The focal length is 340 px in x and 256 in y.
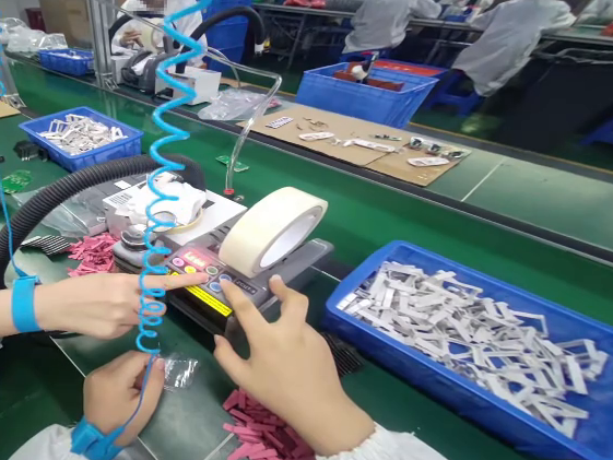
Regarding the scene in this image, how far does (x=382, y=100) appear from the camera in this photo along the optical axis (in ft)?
6.45

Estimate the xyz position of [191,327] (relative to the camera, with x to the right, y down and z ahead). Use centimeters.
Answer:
(-13.3, 16.3, 41.2)

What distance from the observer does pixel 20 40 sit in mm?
1279

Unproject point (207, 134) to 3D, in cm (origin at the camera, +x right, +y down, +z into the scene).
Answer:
(-28.1, -38.8, 101.3)

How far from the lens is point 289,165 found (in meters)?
0.80

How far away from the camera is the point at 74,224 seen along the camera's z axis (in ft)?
1.52

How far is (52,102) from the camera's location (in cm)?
103.5

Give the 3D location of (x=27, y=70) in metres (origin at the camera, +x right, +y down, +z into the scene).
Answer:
(-1.040, -0.855, 1.031)

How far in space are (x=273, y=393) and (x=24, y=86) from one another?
5.167 ft

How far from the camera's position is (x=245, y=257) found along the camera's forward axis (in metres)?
0.29

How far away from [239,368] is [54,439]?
190 millimetres

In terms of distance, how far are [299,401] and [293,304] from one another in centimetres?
9.1

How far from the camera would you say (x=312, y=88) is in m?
2.02

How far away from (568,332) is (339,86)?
71.92 inches

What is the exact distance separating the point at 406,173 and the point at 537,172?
0.34 metres

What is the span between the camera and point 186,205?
390mm

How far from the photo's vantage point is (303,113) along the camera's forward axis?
1068mm
